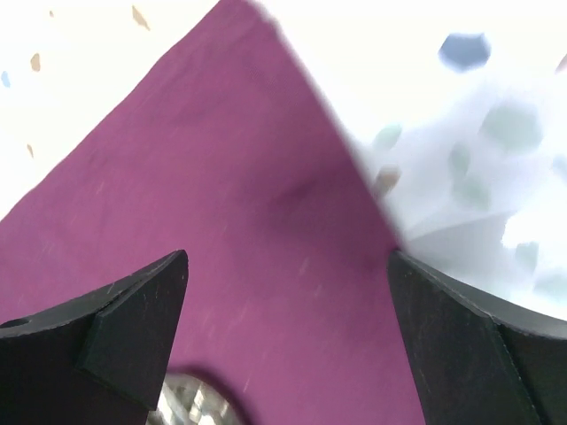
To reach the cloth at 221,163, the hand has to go left.
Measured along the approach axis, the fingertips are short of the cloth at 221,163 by 4.8 cm.
